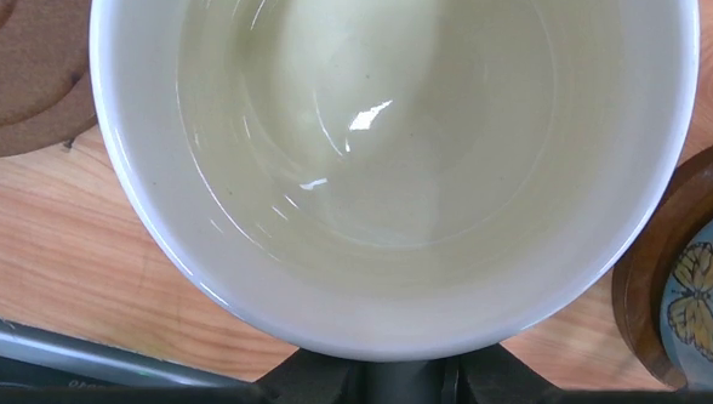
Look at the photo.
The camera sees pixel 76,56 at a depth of 166 mm.
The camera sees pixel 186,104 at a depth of 114 mm.
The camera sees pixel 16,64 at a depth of 167 mm.
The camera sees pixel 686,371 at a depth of 166 mm.
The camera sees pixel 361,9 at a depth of 144 mm.
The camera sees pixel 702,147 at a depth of 175 mm.
